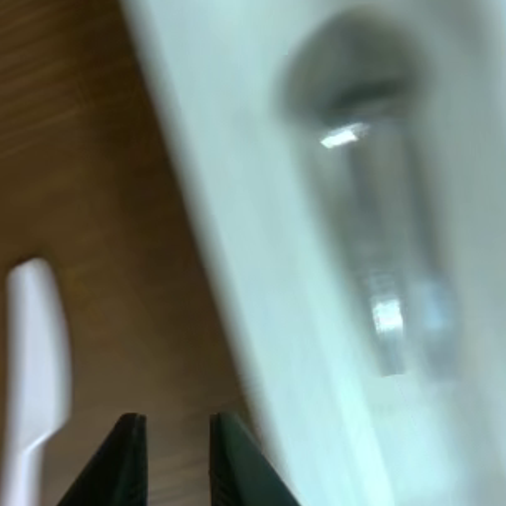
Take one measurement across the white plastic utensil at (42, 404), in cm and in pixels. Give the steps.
Physical size ≈ 2.7 cm
Edge pixels: (8, 402), (68, 406)
Apparent size = √((68 - 8)² + (406 - 402)²) = 60 px
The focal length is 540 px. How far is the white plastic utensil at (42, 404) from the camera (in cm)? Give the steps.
Distance = focal length · physical size / apparent size = 540 · 2.7 / 60 = 24.3 cm
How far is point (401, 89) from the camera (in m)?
0.19
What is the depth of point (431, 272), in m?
0.20
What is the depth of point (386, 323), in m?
0.20
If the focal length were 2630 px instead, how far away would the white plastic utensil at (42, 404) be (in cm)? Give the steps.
Distance = focal length · physical size / apparent size = 2630 · 2.7 / 60 = 118.4 cm
